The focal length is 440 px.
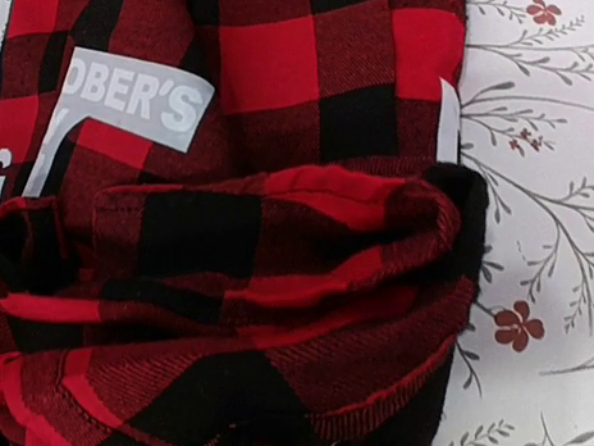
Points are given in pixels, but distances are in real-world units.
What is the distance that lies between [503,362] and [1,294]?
17.4 centimetres

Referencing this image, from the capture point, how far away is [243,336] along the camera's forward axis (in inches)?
3.99

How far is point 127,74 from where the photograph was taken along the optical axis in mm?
151

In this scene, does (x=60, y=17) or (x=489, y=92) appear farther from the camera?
(x=60, y=17)

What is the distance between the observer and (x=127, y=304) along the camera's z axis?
0.107m

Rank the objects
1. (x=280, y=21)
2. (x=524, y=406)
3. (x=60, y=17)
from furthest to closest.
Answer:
(x=60, y=17) → (x=280, y=21) → (x=524, y=406)

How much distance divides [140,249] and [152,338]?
0.114 ft

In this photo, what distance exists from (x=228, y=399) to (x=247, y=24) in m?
0.139

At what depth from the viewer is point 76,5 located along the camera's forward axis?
19.3 cm

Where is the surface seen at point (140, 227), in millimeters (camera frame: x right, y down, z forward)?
(-50, 1, 133)

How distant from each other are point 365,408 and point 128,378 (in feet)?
0.184

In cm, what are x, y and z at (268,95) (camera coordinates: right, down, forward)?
(-1.1, -4.8, 16.0)

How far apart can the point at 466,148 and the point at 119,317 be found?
130 mm

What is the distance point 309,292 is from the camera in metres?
0.104

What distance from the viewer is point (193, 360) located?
94 millimetres

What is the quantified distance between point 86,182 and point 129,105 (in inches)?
1.31

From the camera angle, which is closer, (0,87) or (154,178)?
(154,178)

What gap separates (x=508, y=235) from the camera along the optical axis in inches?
5.73

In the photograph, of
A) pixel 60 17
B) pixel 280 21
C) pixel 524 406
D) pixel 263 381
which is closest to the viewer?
pixel 263 381

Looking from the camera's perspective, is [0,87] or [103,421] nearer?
[103,421]

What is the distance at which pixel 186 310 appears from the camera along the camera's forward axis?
0.351ft

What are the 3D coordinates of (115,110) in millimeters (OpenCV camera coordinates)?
(-69, -43, 154)

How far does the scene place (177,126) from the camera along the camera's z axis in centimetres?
14.3
